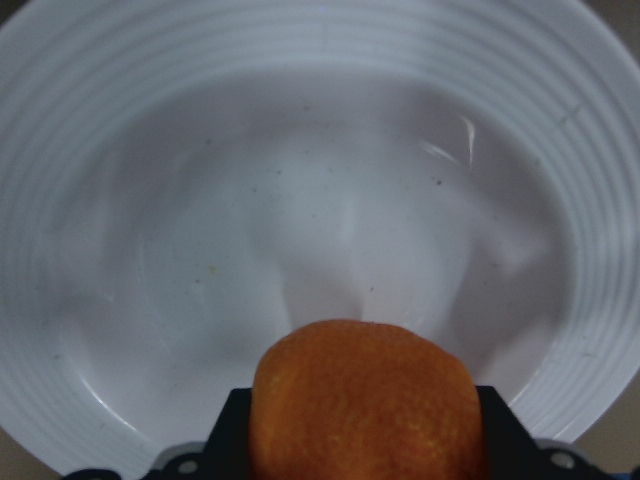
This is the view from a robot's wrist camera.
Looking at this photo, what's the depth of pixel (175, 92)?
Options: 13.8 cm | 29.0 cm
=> 13.8 cm
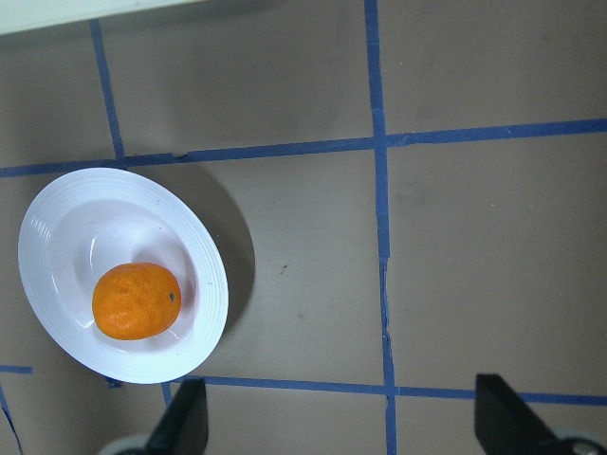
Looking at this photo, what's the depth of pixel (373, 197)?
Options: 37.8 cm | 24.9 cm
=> 37.8 cm
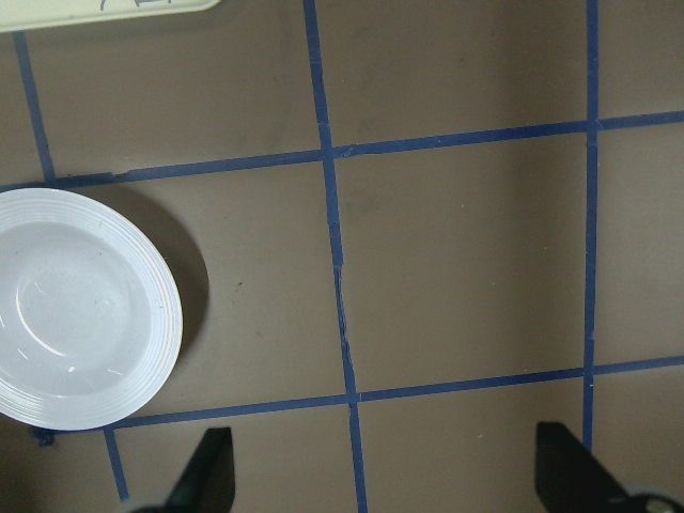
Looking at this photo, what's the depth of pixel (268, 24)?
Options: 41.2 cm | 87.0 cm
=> 41.2 cm
